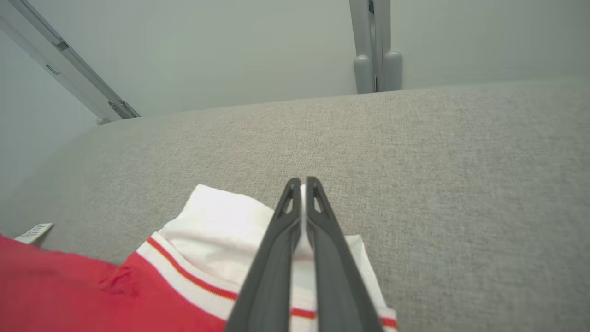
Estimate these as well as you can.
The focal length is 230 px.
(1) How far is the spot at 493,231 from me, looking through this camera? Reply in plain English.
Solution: It's about 118 mm away.
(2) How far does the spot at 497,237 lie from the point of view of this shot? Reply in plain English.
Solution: Maybe 115 mm.
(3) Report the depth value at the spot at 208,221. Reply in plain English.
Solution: Around 148 mm.
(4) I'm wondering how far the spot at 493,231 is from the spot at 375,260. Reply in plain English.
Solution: About 64 mm.
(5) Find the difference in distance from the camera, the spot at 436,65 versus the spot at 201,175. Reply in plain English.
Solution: The gap is 280 mm.
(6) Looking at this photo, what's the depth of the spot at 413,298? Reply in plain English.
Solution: 109 mm or so.
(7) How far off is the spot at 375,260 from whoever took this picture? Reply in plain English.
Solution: That's 125 mm.
